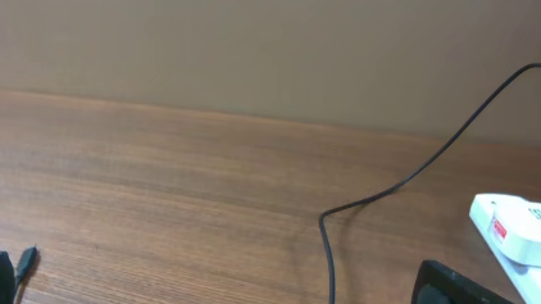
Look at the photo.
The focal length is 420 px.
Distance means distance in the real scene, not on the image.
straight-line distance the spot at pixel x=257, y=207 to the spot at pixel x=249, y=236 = 1.9 in
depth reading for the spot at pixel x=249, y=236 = 15.6 in
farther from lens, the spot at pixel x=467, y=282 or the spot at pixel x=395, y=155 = the spot at pixel x=395, y=155
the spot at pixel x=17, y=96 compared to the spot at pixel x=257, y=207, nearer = the spot at pixel x=257, y=207
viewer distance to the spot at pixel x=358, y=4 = 21.6 in
